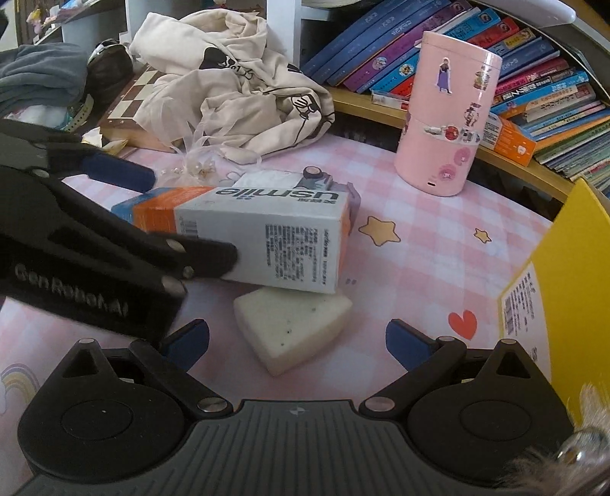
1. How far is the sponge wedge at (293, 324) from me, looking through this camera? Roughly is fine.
Around 14 cm
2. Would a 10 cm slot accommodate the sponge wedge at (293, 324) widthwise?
Yes
